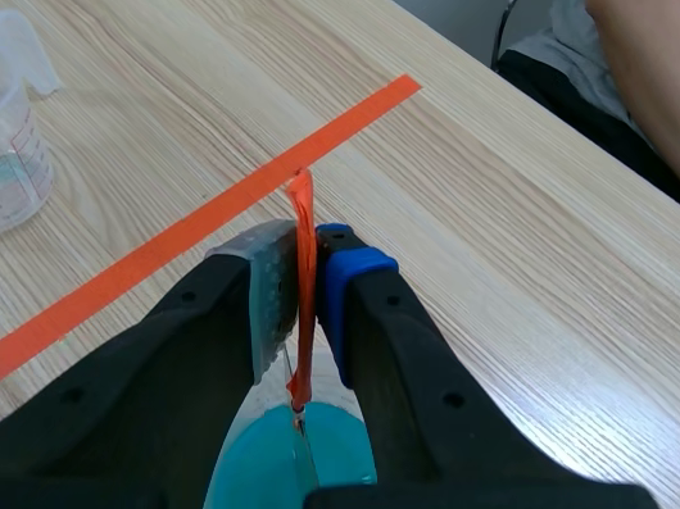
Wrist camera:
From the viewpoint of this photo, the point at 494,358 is 298 millimeters away.
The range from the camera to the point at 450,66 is 414 millimeters.
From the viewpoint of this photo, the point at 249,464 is 236 millimeters away.
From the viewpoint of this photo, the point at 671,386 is 300 millimeters away.
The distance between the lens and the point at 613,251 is 341 millimeters.
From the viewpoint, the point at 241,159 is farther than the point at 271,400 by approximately 82 millimeters.
